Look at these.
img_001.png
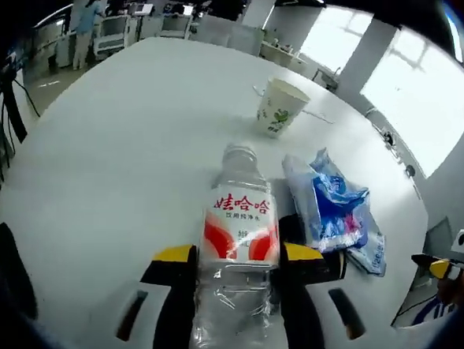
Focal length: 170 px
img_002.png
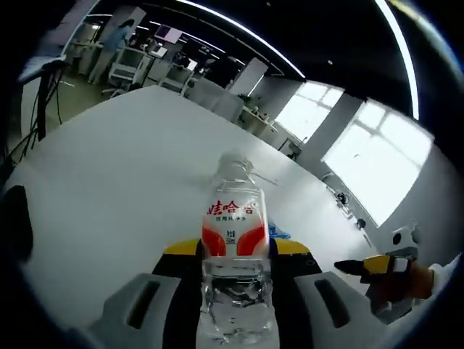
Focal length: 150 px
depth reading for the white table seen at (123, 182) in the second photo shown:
20.1cm.
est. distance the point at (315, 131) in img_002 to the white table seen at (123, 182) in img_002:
348.9cm.
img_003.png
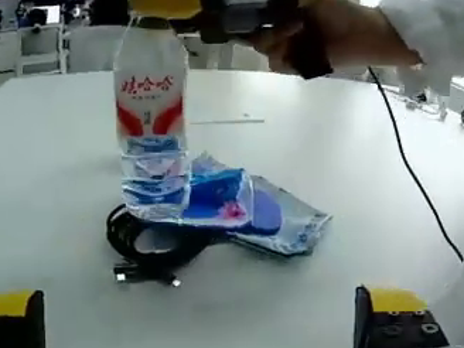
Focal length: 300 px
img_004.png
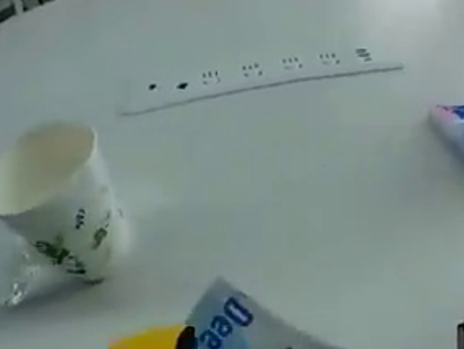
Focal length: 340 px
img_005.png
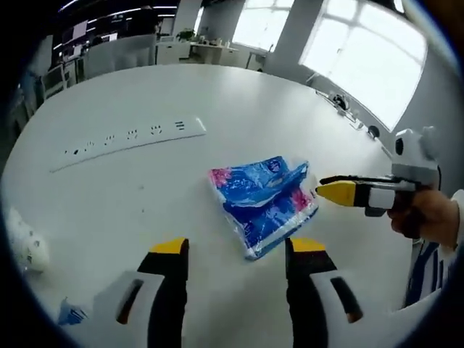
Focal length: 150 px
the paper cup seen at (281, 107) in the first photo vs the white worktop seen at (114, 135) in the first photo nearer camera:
The white worktop.
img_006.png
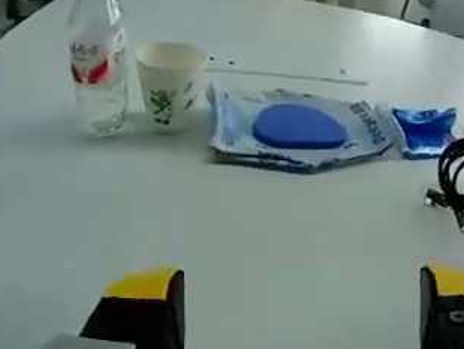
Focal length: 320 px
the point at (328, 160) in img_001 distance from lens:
24.0cm.
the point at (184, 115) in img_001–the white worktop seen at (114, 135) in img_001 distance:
10.4cm.
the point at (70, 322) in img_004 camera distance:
18.5cm.
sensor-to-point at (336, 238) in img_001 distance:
14.5cm.
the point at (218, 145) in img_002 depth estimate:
54.9cm.
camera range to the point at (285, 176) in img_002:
77.7cm.
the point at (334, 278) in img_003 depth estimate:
29.9cm.
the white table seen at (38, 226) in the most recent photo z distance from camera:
23.5cm.
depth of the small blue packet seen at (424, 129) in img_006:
37.0cm.
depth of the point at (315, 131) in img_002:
297.3cm.
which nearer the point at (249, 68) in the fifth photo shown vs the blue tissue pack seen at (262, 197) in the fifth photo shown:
The blue tissue pack seen at (262, 197) in the fifth photo shown.
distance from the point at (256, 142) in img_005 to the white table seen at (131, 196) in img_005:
21.1cm.
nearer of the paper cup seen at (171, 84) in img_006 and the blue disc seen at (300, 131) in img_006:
The paper cup.
